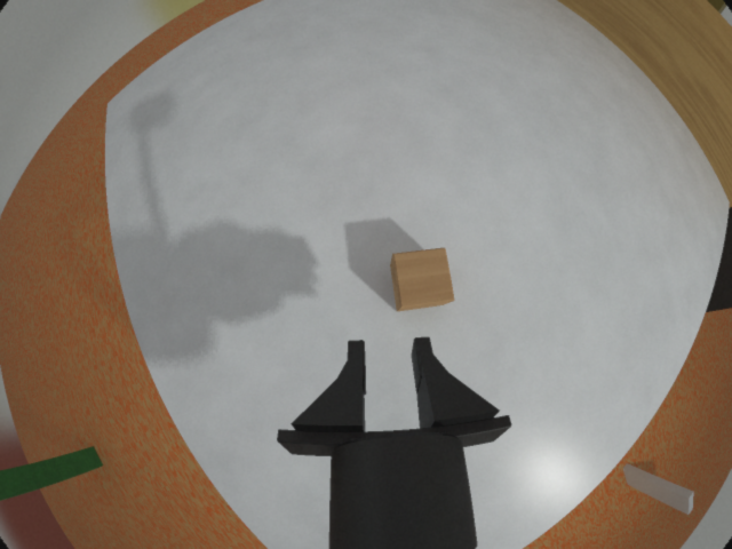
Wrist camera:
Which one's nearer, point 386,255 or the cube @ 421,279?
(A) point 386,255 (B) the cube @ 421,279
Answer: (B) the cube @ 421,279
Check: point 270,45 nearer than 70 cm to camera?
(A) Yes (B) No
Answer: (A) Yes
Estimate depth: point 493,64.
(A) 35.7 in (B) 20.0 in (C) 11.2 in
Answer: (C) 11.2 in
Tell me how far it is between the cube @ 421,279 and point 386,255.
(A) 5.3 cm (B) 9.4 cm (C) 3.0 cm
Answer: (A) 5.3 cm
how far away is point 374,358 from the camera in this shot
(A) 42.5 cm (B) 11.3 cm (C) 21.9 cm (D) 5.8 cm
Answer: (C) 21.9 cm
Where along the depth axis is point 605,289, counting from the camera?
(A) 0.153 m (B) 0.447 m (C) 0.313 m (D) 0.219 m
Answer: (D) 0.219 m
